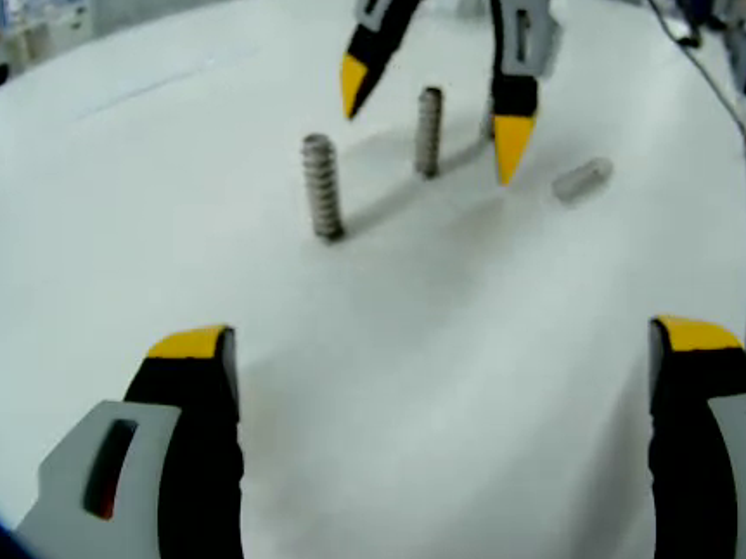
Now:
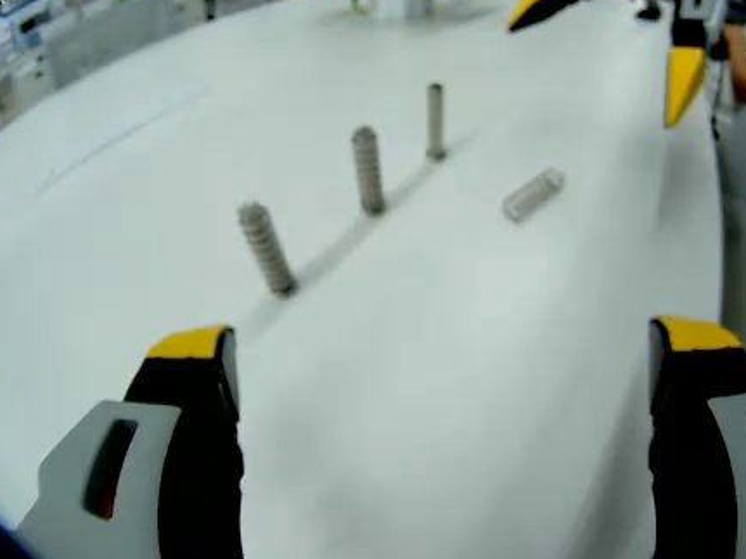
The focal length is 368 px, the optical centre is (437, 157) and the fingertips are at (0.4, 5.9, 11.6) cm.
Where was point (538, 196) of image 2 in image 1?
[585, 183]
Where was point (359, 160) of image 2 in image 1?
[422, 119]
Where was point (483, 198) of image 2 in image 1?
[533, 178]
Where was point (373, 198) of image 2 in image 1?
[428, 160]
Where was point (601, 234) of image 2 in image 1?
[642, 227]
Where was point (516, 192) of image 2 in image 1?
[565, 177]
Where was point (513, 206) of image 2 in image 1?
[560, 190]
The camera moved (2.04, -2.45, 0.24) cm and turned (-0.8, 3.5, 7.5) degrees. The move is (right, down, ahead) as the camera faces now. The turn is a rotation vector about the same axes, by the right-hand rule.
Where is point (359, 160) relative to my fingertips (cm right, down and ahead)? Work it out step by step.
Same point in image 1: (422, 119)
Lens distortion: small
Corrected for the turn = (422, 119) rotated by (0.8, -3.5, -7.5) degrees = (394, 117)
Shift in y = 117 - 160 = -43 px
Pixels from centre = 117 - 157 = -40 px
Depth = (focal length * move down - pixels from centre * move ahead) / shift = (368 * (-2.45) - (-40) * 0.24) / (-43) = (-901.6 - (-9.6)) / (-43) = -892 / (-43) = 20.7 cm
Right of the camera = (x - centre x) * depth / focal length = (359 - 437) * 20.7 / 368 = -4.4 cm
Down from the camera = (y - centre y) * depth / focal length = (160 - 157) * 20.7 / 368 = 0.2 cm
From the fingertips = (right, down, depth) - fingertips = (-4.4, 0.2, 20.7) - (0.4, 5.9, 11.6) = (-4.8, -5.7, 9.1) cm
Would closing now pinch that exact spot? no
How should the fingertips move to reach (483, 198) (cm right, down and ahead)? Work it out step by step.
Same point in image 1: (533, 178)
Lens distortion: small
Corrected for the turn = (533, 178) rotated by (0.8, -3.5, -7.5) degrees = (511, 162)
Shift in y = 162 - 198 = -36 px
Pixels from centre = 162 - 157 = 5 px
Depth = (focal length * move down - pixels from centre * move ahead) / shift = (368 * (-2.45) - 5 * 0.24) / (-36) = (-901.6 - 1.2) / (-36) = -902.8 / (-36) = 25.1 cm
Right of the camera = (x - centre x) * depth / focal length = (483 - 437) * 25.1 / 368 = 3.1 cm
Down from the camera = (y - centre y) * depth / focal length = (198 - 157) * 25.1 / 368 = 2.8 cm
From the fingertips = (right, down, depth) - fingertips = (3.1, 2.8, 25.1) - (0.4, 5.9, 11.6) = (2.7, -3.1, 13.5) cm
Would closing now pinch that exact spot? no
